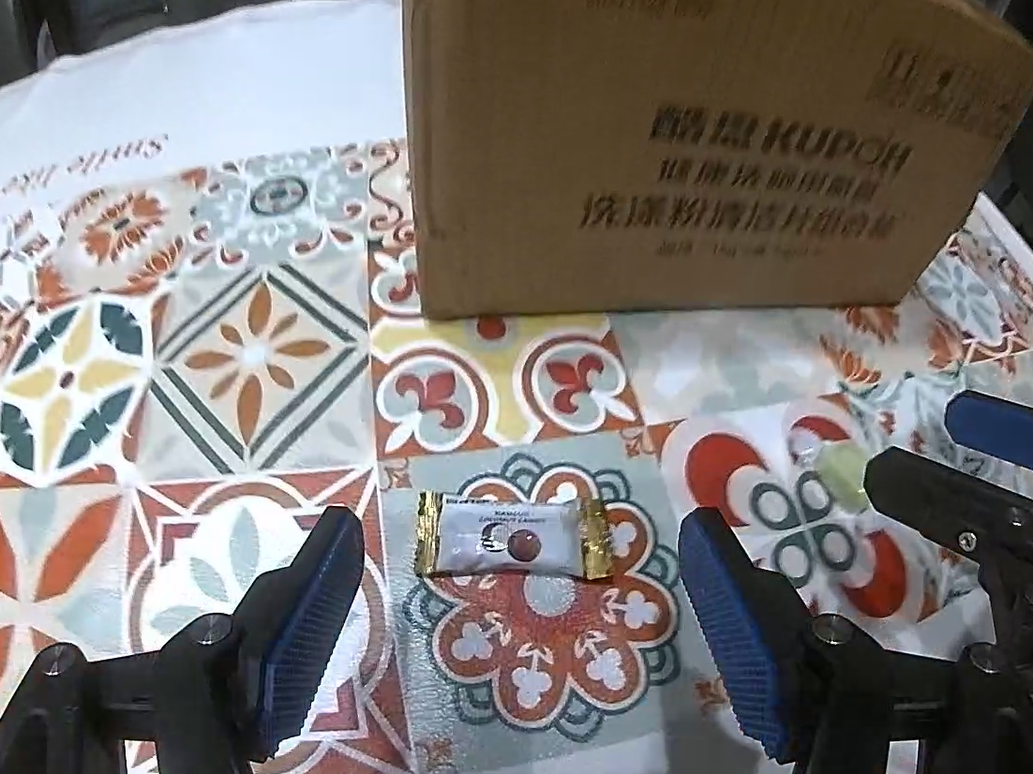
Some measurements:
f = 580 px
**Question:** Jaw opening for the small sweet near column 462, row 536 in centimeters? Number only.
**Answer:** 1.9

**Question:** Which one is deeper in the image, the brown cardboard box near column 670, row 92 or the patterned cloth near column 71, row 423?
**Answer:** patterned cloth

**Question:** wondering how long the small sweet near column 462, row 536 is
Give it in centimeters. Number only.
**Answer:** 5.7

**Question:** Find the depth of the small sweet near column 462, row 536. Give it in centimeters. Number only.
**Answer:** 15.9

